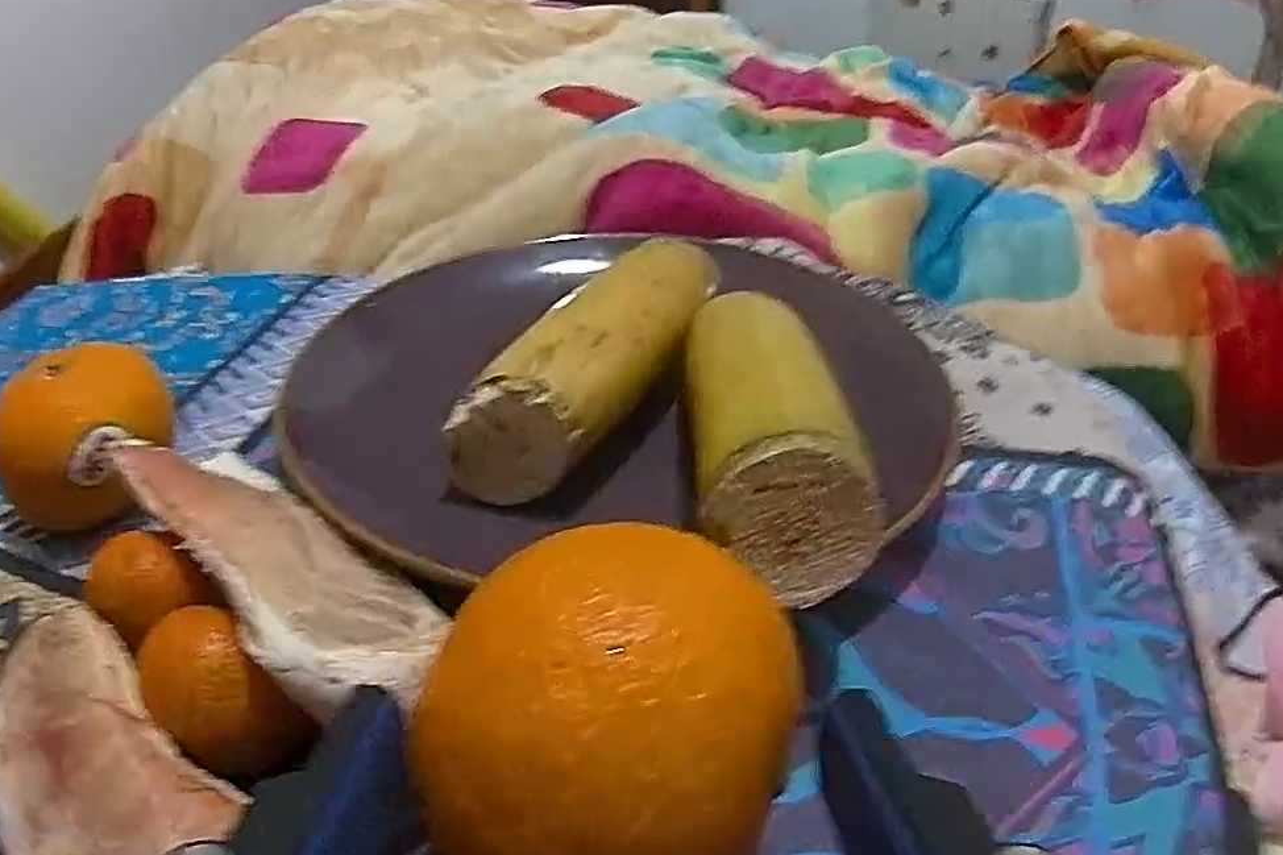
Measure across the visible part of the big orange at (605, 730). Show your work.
Real span ≈ 5.2 cm
Edges: (422, 677), (782, 781)
Span in pixels = √((782 - 422)² + (781 - 677)²) = 375 px
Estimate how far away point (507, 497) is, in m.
0.201
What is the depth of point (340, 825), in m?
0.085
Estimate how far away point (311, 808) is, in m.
0.084
